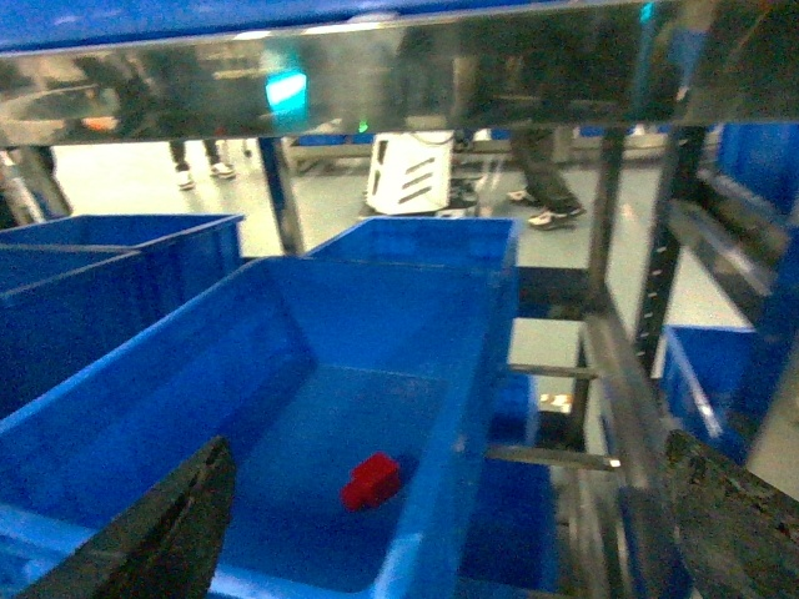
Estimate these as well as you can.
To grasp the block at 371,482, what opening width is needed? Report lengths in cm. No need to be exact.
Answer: That'd be about 4 cm.
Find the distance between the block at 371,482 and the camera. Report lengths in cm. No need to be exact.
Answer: I'd say 47 cm.
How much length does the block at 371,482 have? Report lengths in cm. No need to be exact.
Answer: About 6 cm.
